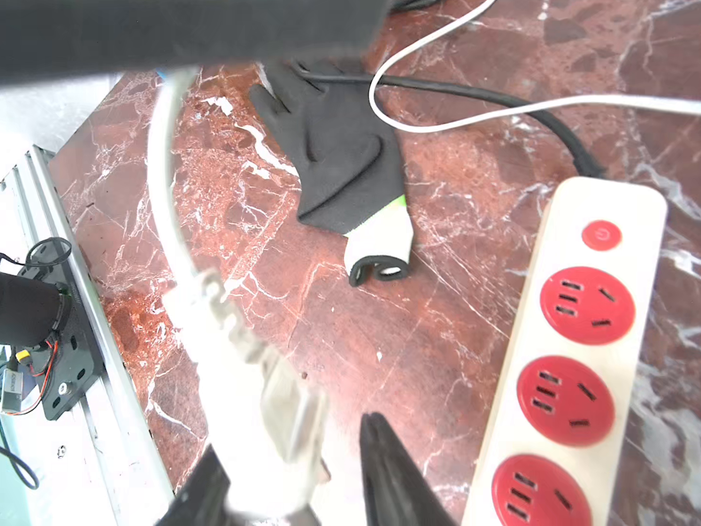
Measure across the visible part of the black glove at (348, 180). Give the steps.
Physical size: about 18.4 cm
Opposite edges: (309, 82), (388, 280)
Size in the image = sqrt((388 - 309)^2 + (280 - 82)^2) = 213 px
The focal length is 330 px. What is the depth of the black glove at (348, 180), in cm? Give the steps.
Depth = focal length * physical size / size in the image = 330 * 18.4 / 213 = 28.5 cm
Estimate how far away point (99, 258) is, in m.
0.372
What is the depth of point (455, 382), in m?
0.198
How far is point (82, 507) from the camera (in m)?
0.270
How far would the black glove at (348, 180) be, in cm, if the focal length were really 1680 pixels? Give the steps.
Depth = focal length * physical size / size in the image = 1680 * 18.4 / 213 = 145.1 cm
